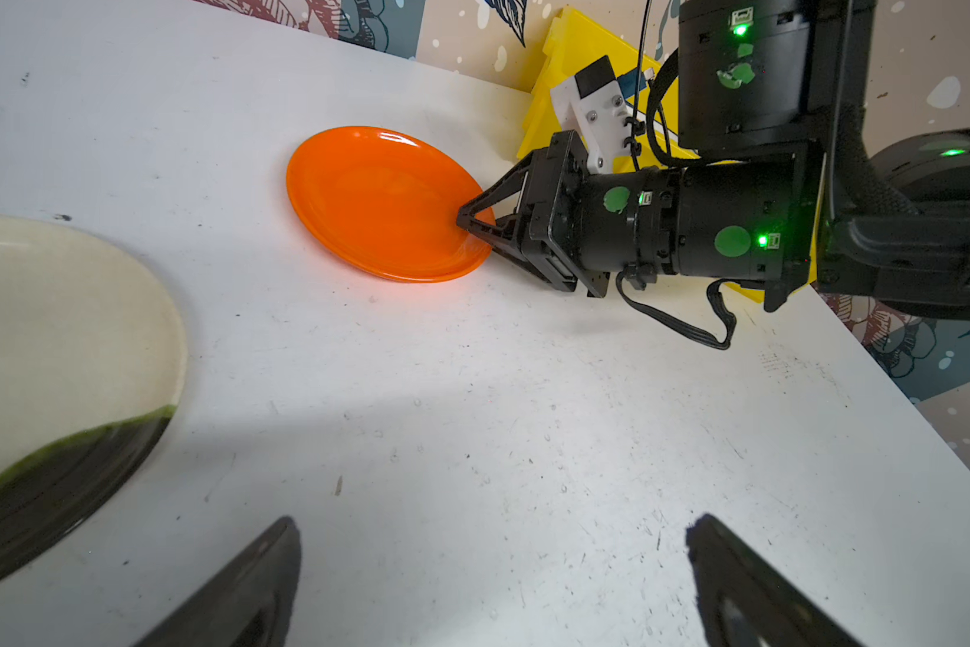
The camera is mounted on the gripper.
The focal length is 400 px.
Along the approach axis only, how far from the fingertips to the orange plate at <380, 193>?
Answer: The orange plate at <380, 193> is 24.7 cm ahead.
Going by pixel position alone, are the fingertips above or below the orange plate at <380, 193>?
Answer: In the picture, the fingertips are below the orange plate at <380, 193>.
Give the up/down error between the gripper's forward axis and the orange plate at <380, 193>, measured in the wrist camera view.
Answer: Jog 2.3 cm up.
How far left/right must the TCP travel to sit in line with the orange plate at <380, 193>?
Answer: Close to 8.7 cm to the left.
